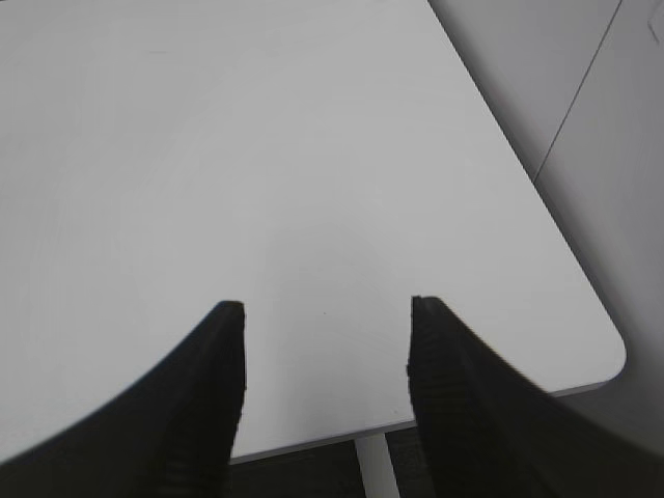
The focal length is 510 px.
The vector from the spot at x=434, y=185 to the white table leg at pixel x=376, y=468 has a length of 768 mm.
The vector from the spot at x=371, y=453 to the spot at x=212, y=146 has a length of 799 mm.
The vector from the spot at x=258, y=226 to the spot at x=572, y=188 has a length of 267 mm.
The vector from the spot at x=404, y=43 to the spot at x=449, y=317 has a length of 516 mm.
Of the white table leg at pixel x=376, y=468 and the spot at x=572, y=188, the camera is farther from the white table leg at pixel x=376, y=468.
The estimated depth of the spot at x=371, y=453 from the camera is 1034 mm.
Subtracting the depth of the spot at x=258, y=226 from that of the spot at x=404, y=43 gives 148 mm.
